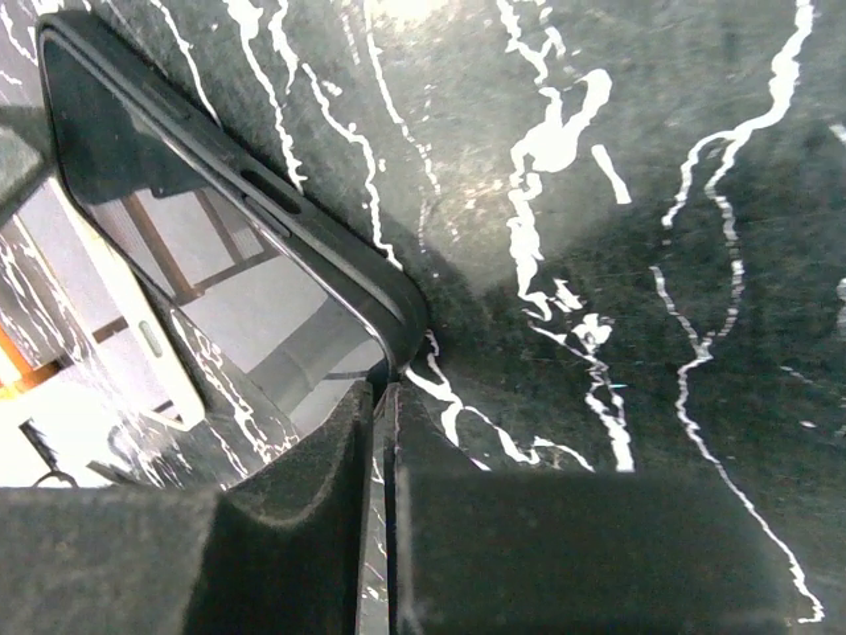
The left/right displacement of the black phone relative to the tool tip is 0.025m to the left.
